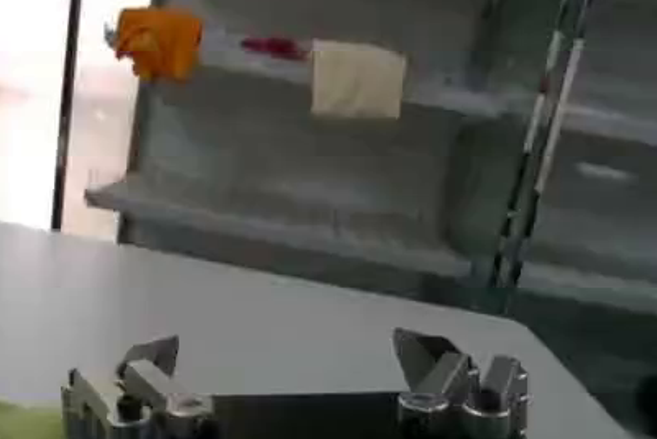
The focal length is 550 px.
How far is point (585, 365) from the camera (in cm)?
154.8
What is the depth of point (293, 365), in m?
0.474
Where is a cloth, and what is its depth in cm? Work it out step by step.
Location: (360, 71)
Endpoints: (314, 78), (403, 82)
Apparent span = sqrt((403 - 314)^2 + (82 - 78)^2) = 89 px
Real span ≈ 18.8 cm
Distance = focal length * real span / apparent span = 550 * 18.8 / 89 = 116.2 cm
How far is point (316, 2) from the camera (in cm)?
149.9
